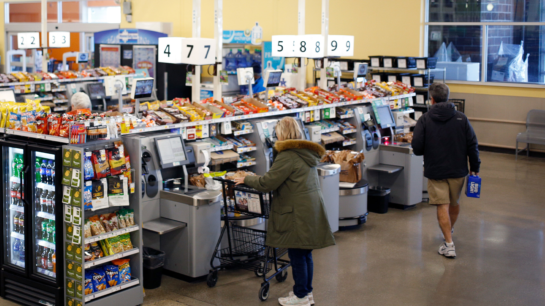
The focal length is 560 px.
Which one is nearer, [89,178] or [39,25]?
[89,178]

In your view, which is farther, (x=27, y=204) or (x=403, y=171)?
(x=403, y=171)

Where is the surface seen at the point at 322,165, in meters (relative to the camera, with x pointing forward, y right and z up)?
(6.07, 0.54, -0.13)

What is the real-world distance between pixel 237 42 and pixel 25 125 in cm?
1005

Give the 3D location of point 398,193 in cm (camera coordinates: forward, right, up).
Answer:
(732, 164, -53)

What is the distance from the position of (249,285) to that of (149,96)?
2.14 m

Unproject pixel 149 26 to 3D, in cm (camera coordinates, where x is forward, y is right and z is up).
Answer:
(1461, -320, 330)

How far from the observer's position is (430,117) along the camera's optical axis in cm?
554

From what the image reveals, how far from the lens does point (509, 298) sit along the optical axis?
465 centimetres

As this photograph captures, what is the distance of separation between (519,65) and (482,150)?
6.41 feet

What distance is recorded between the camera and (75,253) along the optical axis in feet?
13.2

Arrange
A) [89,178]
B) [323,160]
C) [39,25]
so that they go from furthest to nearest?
[39,25], [323,160], [89,178]

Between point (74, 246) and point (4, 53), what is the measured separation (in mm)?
16700

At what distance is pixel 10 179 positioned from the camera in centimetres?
440

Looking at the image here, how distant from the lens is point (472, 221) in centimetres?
679

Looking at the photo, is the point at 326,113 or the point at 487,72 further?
the point at 487,72

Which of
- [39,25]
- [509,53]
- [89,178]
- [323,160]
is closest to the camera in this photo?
[89,178]

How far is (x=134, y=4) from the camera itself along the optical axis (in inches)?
640

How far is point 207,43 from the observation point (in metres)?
6.07

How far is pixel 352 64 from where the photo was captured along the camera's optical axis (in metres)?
13.1

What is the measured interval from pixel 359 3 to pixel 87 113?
9.96 m

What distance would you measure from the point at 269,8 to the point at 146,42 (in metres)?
3.22

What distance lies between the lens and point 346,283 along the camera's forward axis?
16.1 feet
